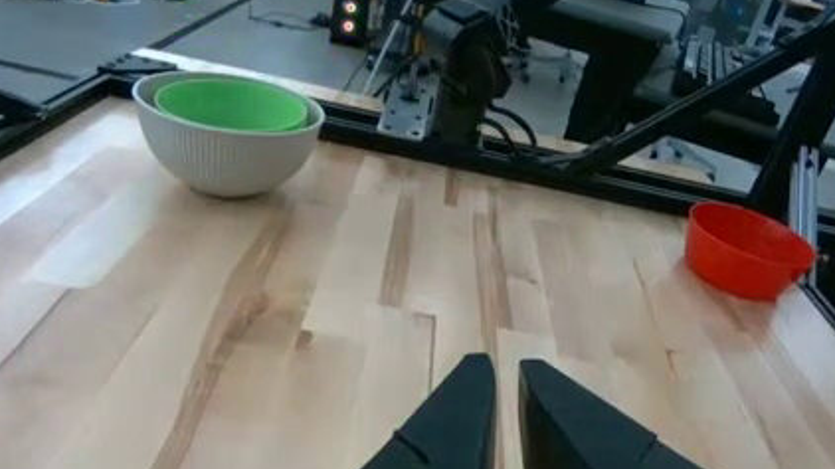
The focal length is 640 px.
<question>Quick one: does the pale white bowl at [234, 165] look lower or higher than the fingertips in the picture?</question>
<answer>higher</answer>
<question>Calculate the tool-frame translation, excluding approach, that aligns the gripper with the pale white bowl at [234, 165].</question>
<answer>left 17.4 centimetres, then down 3.4 centimetres</answer>
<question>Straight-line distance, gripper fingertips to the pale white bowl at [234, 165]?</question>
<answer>42.7 centimetres</answer>
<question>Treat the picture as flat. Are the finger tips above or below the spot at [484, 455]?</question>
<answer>above</answer>
